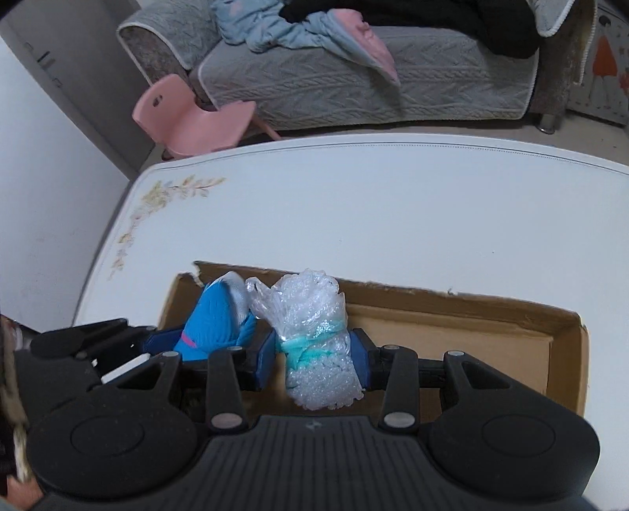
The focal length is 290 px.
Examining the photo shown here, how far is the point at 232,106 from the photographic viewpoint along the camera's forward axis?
2.691 ft

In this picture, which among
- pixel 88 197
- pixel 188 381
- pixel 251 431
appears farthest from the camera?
pixel 88 197

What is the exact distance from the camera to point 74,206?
83.1 centimetres

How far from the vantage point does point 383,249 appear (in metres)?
0.225

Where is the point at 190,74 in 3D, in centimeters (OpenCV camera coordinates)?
(-40.9, -63.5, 76.8)

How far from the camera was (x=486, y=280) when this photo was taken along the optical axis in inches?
7.43

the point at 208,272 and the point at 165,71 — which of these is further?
the point at 165,71

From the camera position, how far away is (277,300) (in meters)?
0.136

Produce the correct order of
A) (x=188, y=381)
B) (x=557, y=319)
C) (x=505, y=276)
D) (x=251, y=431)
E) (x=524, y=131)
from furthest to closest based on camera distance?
(x=524, y=131) → (x=505, y=276) → (x=557, y=319) → (x=188, y=381) → (x=251, y=431)

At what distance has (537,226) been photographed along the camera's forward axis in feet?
0.623

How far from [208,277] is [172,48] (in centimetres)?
91.3

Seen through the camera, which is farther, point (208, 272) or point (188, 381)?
point (208, 272)

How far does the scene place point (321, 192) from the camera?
26.9 centimetres

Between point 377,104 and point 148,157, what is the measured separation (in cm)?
106.9

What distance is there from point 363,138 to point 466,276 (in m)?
0.178

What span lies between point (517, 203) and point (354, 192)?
15.2 cm

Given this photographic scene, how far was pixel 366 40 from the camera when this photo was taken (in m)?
0.562

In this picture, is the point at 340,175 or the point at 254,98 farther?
the point at 254,98

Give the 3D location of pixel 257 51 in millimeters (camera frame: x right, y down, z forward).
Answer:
(-160, -626, 684)

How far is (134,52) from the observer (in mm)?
649

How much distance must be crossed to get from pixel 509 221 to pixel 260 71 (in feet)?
2.670

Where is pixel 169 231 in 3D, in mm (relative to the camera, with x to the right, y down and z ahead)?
(-165, -36, 309)

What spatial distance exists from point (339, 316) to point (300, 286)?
0.076ft
